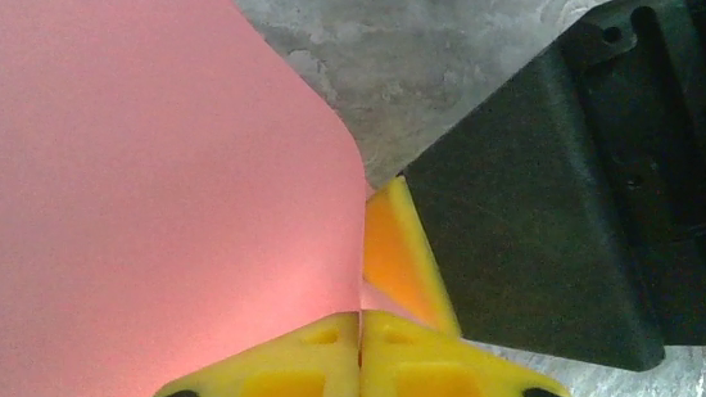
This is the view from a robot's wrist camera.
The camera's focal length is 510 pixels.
the pink sheet at x=148, y=193 lateral side = Left
depth of the pink sheet at x=148, y=193 = 11.3 centimeters
EE-frame vertical error the pink sheet at x=148, y=193 = Up: 1.4 centimeters
